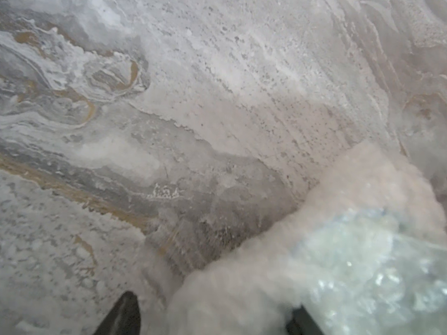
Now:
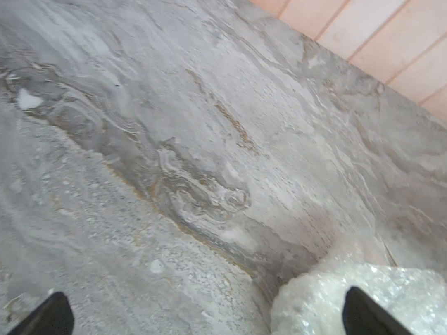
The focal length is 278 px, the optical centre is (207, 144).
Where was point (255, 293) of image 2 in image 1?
[152, 262]
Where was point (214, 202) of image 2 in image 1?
[56, 83]
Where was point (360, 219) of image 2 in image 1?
[366, 101]
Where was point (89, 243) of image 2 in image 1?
out of view
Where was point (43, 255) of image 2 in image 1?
out of view
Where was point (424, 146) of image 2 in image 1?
out of view
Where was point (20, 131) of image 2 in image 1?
out of view
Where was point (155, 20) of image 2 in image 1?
out of view
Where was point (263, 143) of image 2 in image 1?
out of view
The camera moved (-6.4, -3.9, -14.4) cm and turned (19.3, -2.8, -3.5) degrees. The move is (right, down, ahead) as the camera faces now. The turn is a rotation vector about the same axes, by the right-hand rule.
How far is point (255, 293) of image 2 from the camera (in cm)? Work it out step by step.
In image 1: (152, 262)
Lens distortion: small, but non-square pixels can throw off triangulation
Depth ~ 24.2 cm
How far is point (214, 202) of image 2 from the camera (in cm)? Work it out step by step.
In image 1: (56, 83)
Lens distortion: small
With the camera's turn undone = (56, 83) rotated by (-19.3, 2.8, 3.5) degrees = (77, 170)
Disparity in x = 77 - 214 = -137 px
Pixels from centre = 77 - 207 = -130 px
Depth = (focal length * move right - pixels from centre * move ahead) / disparity = (278 * (-6.4) - (-130) * (-14.4)) / (-137) = (-1779.2 - 1872) / (-137) = -3651.2 / (-137) = 26.7 cm
